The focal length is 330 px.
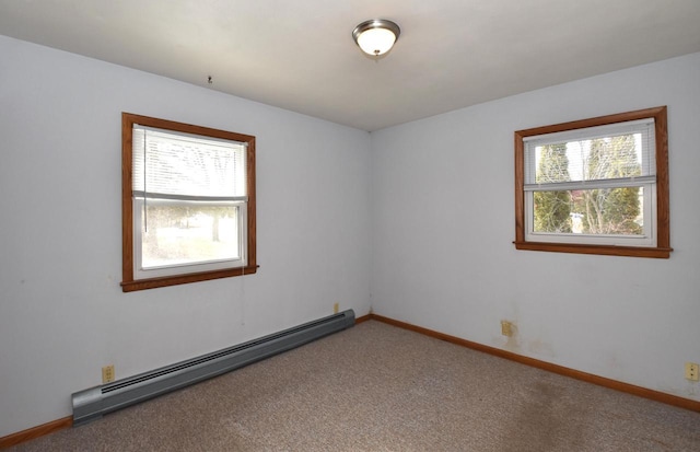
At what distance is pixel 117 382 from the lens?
246 centimetres

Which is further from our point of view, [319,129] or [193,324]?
[319,129]

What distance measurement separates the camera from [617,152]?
271cm

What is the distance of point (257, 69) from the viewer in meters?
2.57

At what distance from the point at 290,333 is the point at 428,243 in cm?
186

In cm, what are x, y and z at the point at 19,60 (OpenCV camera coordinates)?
(-212, -106, 213)

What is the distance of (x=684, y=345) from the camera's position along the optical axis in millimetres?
2451

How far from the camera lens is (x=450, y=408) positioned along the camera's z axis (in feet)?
8.04

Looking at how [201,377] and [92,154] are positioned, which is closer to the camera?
[92,154]

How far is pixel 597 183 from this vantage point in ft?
9.07

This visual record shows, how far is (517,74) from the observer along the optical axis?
272cm

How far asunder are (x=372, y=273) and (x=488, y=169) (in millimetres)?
2036

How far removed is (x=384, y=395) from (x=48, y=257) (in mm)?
2593

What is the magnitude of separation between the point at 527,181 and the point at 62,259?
151 inches

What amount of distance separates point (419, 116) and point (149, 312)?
3.32 meters

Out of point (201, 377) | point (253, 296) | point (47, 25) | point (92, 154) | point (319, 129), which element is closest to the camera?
point (47, 25)

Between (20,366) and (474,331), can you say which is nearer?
(20,366)

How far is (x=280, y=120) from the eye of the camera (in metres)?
3.54

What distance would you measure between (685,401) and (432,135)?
3.11m

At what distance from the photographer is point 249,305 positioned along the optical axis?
3.31m

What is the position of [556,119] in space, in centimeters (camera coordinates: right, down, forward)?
(184, -95, 296)

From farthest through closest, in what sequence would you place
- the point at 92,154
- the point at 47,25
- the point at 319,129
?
the point at 319,129 → the point at 92,154 → the point at 47,25

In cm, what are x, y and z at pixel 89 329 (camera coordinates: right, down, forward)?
(-187, 75, 239)
